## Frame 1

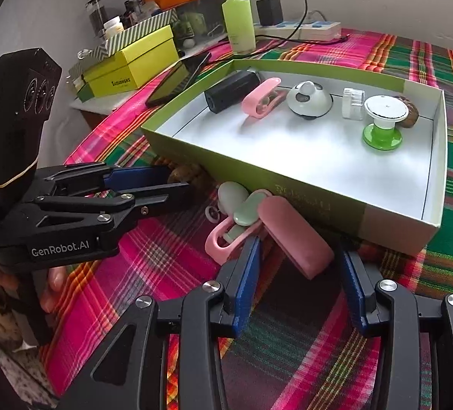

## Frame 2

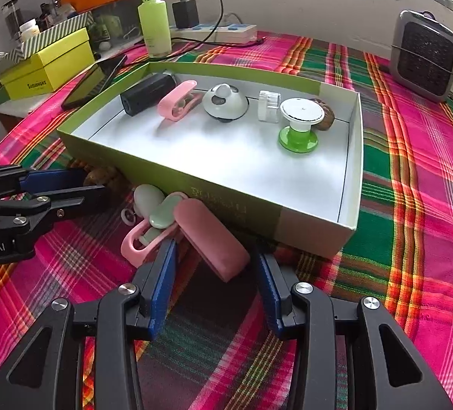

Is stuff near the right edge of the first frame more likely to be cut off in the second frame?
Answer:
No
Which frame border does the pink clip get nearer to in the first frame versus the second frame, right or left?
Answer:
Right
